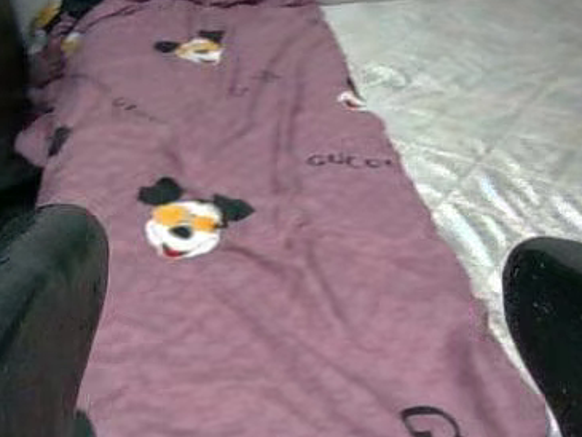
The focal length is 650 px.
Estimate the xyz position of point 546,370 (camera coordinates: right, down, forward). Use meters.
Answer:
(0.036, 0.021, 0.093)

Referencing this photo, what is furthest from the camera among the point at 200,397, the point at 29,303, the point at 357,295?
the point at 357,295

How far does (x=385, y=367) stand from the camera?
1.751ft

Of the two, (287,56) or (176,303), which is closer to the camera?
(176,303)

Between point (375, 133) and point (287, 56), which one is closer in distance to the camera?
point (375, 133)

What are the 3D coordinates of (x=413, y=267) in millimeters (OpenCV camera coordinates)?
(118, 47, 634)

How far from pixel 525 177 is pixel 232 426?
50.6 cm

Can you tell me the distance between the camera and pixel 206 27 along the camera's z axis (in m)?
1.154

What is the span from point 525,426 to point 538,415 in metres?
0.016

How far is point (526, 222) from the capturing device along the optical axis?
733 millimetres

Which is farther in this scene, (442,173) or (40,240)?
(442,173)

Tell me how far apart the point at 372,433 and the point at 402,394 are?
46 mm

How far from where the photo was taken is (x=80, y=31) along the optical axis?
117.6cm

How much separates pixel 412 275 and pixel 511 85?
1.776 ft

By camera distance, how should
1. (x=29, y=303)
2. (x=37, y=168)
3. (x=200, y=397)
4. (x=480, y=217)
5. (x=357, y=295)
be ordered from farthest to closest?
(x=37, y=168) → (x=480, y=217) → (x=357, y=295) → (x=200, y=397) → (x=29, y=303)

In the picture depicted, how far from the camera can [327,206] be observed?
0.723 metres

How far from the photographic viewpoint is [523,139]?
88.6 centimetres

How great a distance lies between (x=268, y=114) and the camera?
894 millimetres

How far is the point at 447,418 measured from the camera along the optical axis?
0.491 m

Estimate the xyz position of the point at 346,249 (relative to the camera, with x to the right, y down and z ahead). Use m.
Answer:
(0.055, 0.031, 0.658)

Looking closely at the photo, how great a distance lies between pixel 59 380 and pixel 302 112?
83.3 centimetres

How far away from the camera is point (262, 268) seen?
64.3 cm

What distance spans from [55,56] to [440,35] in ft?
2.399
